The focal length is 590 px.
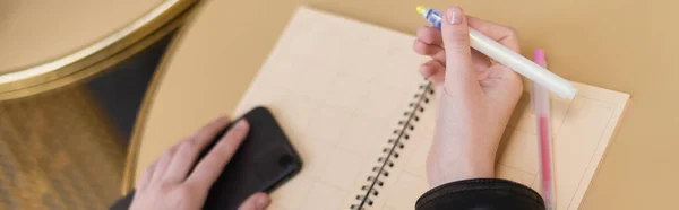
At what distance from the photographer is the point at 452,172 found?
51 centimetres

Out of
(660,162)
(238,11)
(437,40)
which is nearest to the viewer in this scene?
(660,162)

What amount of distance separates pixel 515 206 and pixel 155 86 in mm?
496

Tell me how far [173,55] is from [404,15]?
31 centimetres

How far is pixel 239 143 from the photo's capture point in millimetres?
667

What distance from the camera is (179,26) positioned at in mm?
823

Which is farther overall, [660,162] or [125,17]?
[125,17]

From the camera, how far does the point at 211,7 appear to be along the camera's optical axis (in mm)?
779

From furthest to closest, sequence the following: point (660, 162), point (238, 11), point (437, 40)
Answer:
point (238, 11) → point (437, 40) → point (660, 162)

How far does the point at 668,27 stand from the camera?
1.76ft

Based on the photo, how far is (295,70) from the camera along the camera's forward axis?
2.27 feet

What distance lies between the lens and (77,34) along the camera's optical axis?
2.63 feet

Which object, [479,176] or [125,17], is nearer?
[479,176]

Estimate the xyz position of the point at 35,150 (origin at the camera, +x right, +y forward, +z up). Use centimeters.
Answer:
(-65, 125, -10)

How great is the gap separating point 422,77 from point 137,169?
0.37 metres

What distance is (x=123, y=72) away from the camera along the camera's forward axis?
1.27 metres

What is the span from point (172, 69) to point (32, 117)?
64 centimetres

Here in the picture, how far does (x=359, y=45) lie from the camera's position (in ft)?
2.20

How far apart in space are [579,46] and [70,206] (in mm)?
1143

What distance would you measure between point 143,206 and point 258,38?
9.5 inches

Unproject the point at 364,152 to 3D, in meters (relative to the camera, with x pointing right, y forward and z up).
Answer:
(0.03, 0.60, -0.05)

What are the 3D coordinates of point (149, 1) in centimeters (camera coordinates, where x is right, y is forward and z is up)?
(-26, 81, 14)

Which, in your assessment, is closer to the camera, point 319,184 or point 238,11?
point 319,184
